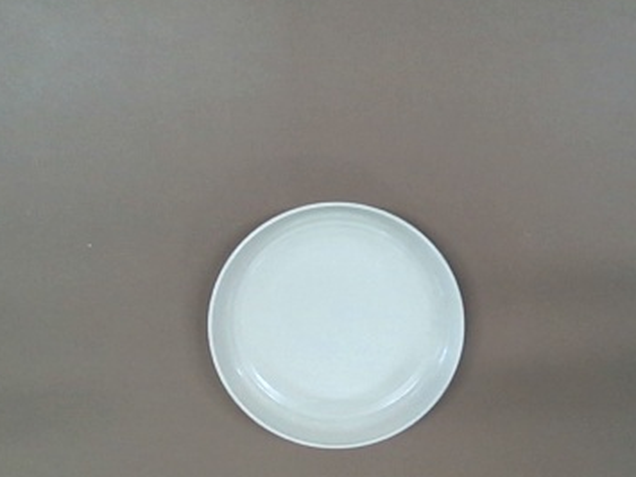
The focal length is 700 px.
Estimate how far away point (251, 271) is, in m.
0.543
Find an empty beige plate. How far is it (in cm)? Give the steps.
Position in the image: (337, 325)
Opposite edges: (208, 326), (464, 326)
Apparent size = 464 - 208 = 256 px
Actual size ≈ 20.0 cm
Depth = focal length × actual size / apparent size = 700 × 20.0 / 256 = 54.7 cm
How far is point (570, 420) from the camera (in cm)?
58.6
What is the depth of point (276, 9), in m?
0.505
